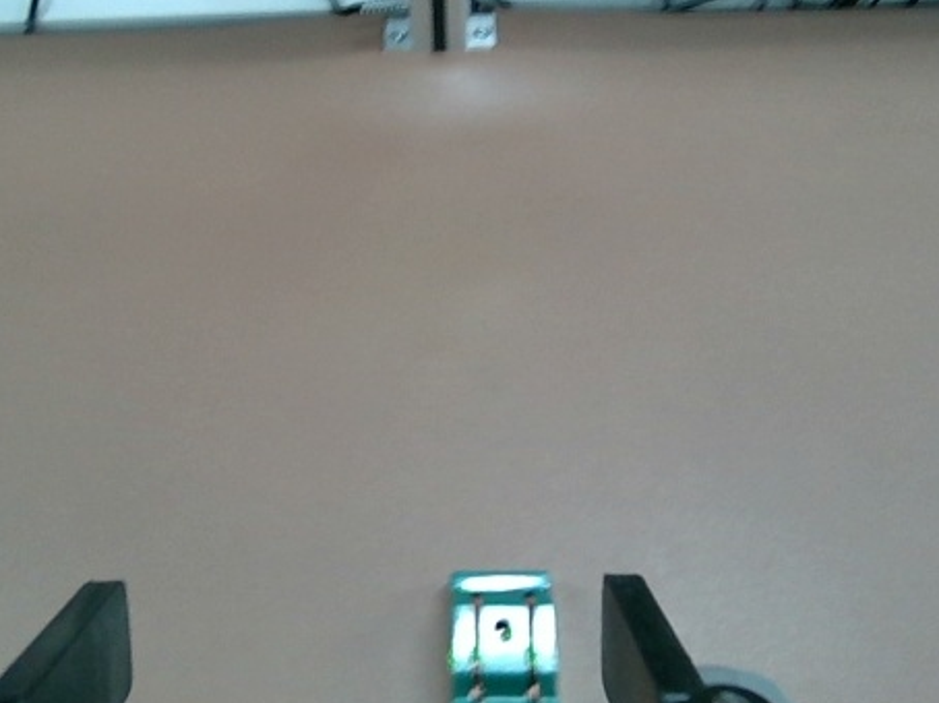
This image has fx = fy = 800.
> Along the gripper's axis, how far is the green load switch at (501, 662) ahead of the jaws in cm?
13.6 cm
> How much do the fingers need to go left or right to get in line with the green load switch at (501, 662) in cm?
4.2 cm right
